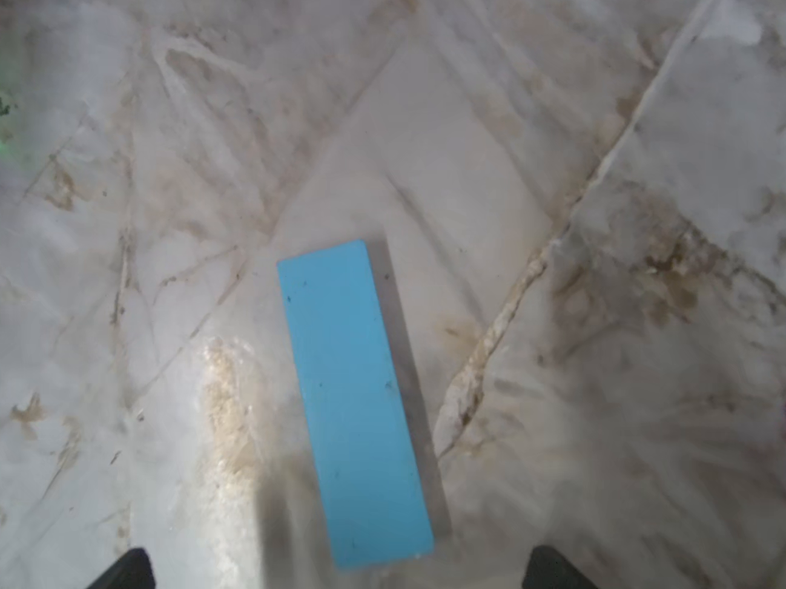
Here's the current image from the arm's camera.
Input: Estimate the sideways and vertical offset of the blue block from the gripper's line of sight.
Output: Translate 3 millimeters to the right and 16 millimeters up.
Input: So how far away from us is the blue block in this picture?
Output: 117 millimeters, roughly.
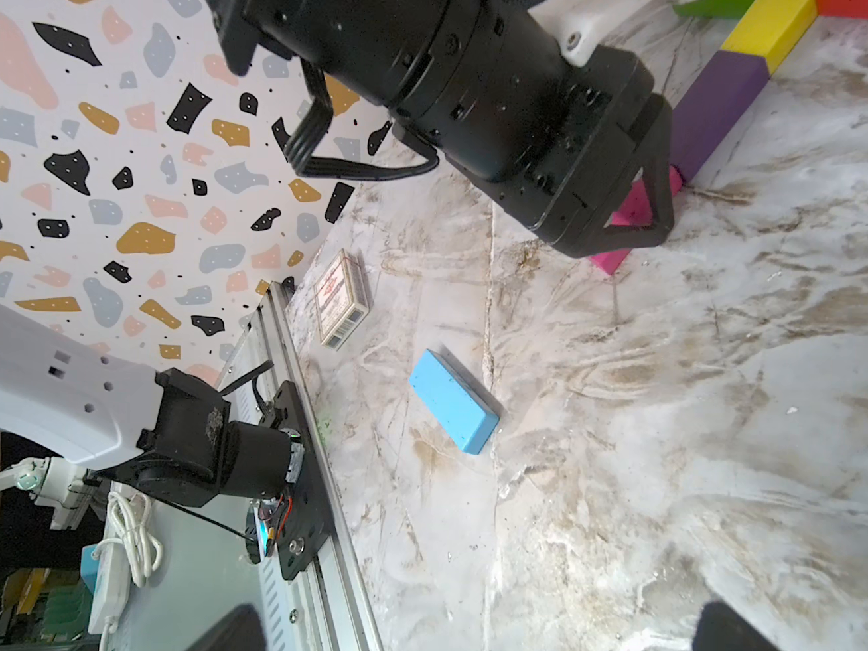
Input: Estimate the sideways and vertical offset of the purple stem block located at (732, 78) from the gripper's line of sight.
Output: Translate 127 millimeters to the right and 112 millimeters up.
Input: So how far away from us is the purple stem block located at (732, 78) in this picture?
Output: 230 millimeters, roughly.
